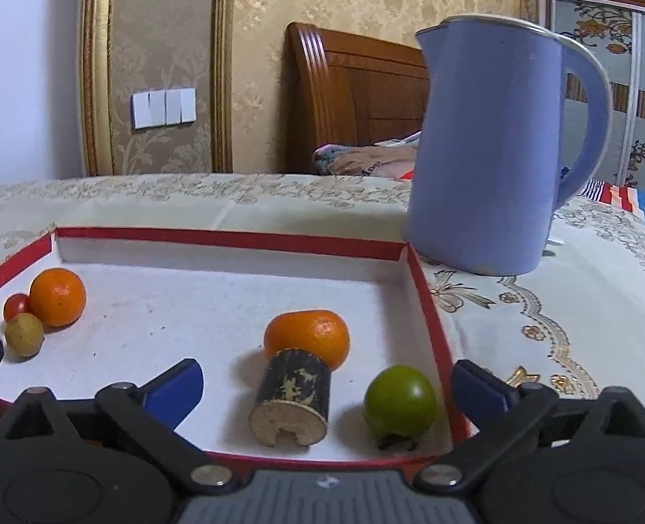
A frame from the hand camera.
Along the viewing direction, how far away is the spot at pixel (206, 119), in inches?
Looks like 39 in.
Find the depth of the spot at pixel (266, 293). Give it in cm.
About 28 cm.
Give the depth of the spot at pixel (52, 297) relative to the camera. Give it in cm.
Looks like 22 cm.
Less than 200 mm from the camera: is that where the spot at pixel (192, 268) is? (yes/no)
No.
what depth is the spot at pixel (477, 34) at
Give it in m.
0.27 m from the camera.
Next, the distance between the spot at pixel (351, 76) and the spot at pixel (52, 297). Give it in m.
Around 1.24 m, point to point.
